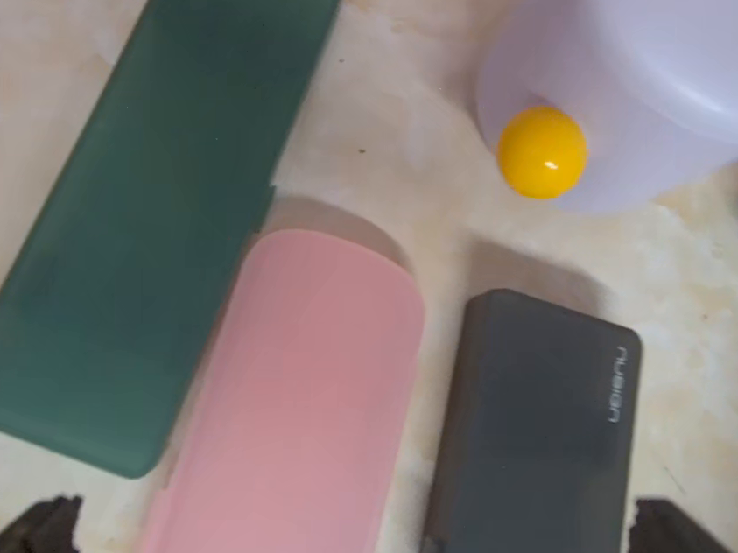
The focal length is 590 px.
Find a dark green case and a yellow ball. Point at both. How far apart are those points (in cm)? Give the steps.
Dark green case: at (79, 367), depth: about 19.4 cm
Yellow ball: at (540, 148), depth: about 20.0 cm
Gap across the image: about 16.8 cm
Depth gap = 20.0 - 19.4 = 0.6 cm
Distance = sqrt(gap across the image^2 + depth gap^2) = sqrt(16.8^2 + 0.6^2) = 16.8 cm
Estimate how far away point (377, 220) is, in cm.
25.3
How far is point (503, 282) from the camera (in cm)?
25.8
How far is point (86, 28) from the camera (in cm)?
24.3
